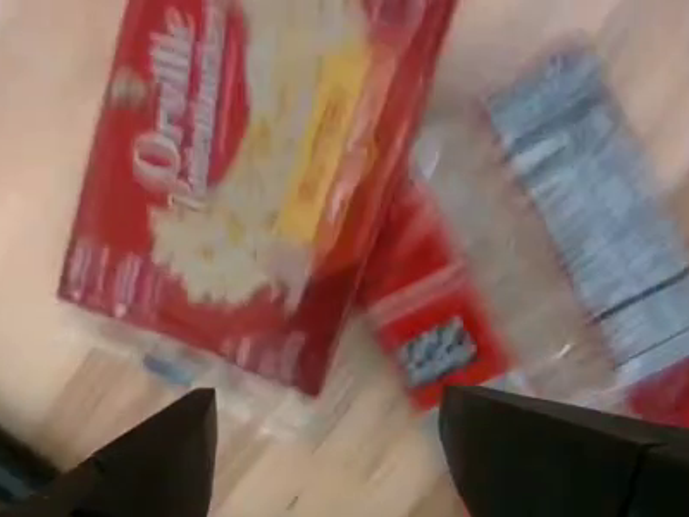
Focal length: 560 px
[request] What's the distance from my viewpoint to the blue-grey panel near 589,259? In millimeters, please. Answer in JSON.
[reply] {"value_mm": 192}
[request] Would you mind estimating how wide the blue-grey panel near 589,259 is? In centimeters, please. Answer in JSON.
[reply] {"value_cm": 3.7}
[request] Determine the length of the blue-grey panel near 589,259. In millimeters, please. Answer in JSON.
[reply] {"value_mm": 110}
